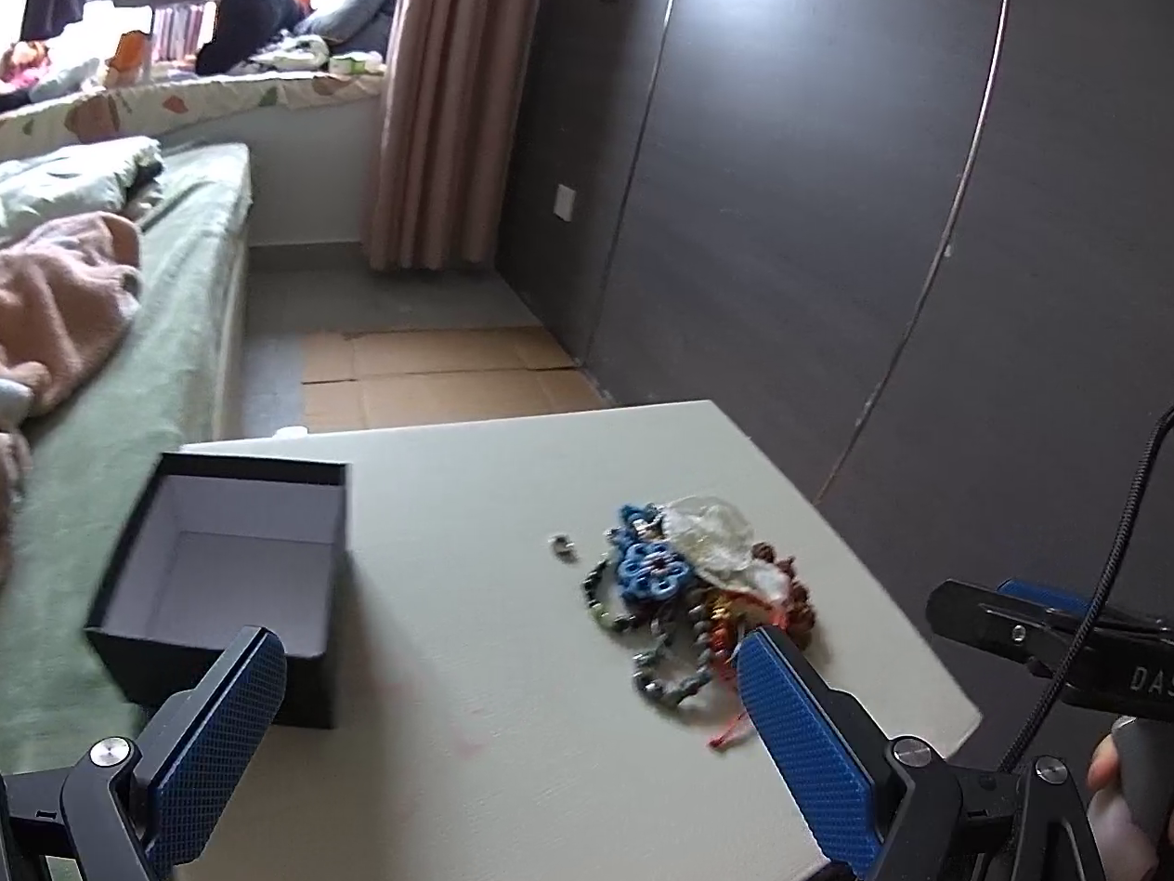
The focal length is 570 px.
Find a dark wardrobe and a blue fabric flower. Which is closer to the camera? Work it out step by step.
Dark wardrobe: at (903, 170), depth ≈ 54.0 cm
Blue fabric flower: at (650, 573), depth ≈ 29.8 cm
Compare the depths: 29.8 < 54.0
Answer: blue fabric flower
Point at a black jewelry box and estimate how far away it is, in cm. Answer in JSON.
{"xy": [227, 544], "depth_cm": 28.8}
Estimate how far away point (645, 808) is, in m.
0.22
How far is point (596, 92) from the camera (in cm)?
116.7
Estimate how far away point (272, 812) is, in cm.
18.8
